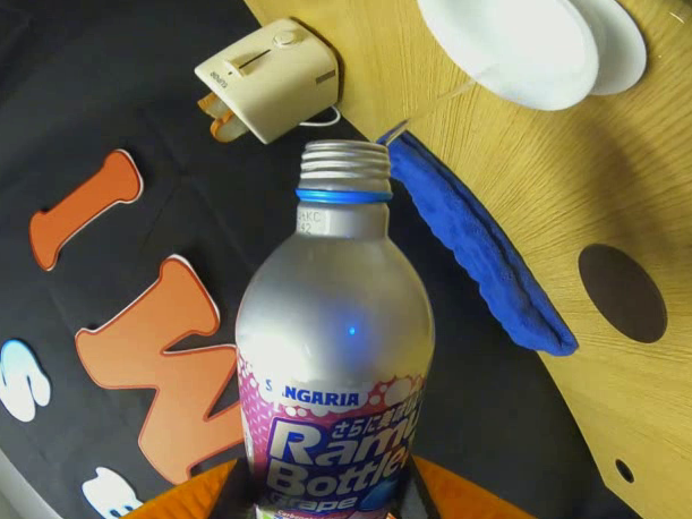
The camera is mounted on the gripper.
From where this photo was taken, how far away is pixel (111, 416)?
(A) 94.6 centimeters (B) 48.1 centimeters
B
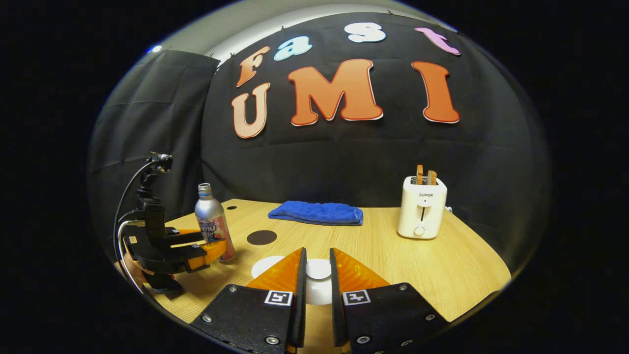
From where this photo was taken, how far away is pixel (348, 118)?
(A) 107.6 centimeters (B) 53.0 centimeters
B
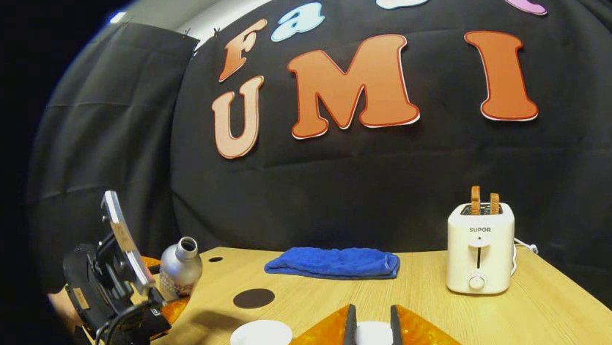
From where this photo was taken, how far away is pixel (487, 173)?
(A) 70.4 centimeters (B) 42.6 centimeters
B
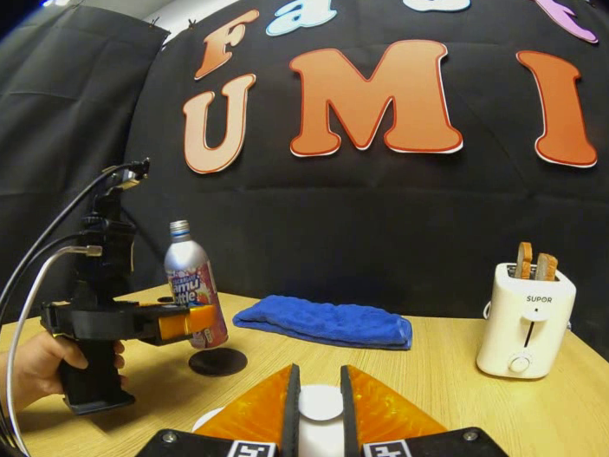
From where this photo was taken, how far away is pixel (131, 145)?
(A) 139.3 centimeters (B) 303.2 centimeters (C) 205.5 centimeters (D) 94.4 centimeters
D
